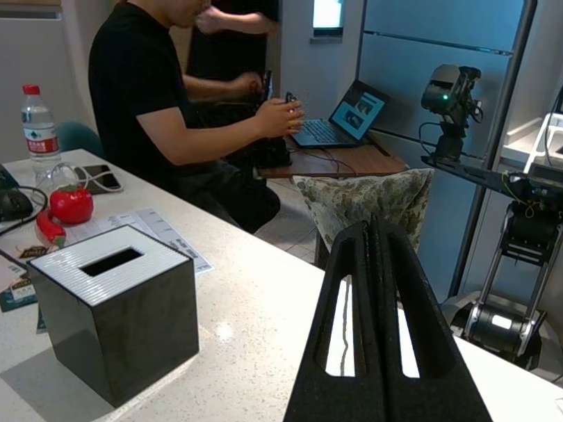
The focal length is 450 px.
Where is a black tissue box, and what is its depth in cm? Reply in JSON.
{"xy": [113, 282], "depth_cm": 48.4}
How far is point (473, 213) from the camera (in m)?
1.854
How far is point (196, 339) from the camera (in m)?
0.608
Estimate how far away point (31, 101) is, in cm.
99.7
